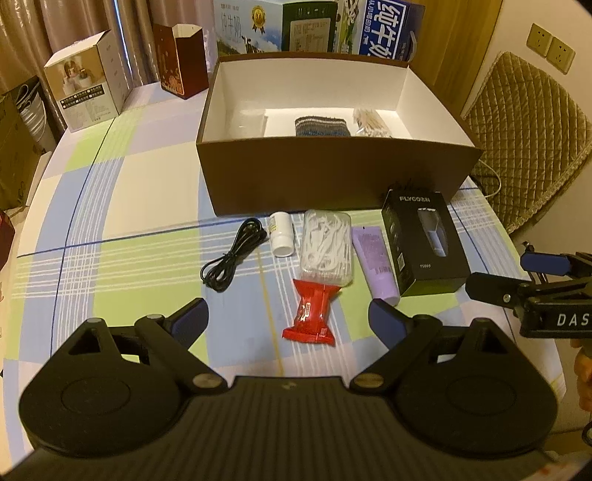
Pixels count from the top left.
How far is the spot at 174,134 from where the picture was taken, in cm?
Around 43.6 centimeters.
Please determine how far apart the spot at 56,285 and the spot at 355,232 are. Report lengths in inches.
Around 16.3 inches, point to point.
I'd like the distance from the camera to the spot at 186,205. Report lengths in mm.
About 356 millimeters.
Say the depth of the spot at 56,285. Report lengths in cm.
Its depth is about 27.7 centimeters.
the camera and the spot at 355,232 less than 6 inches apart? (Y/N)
N
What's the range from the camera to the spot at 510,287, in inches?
Somewhere near 4.9 inches.
